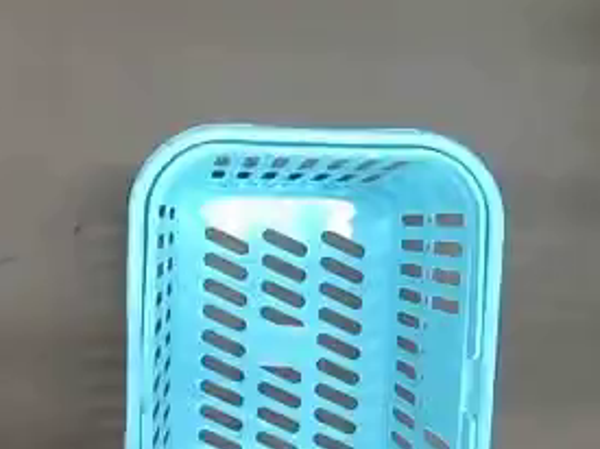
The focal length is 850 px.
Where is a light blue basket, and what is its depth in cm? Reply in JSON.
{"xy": [315, 271], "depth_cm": 59.9}
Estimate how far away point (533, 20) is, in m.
0.589
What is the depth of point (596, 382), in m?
0.613
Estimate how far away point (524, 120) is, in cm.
59.5
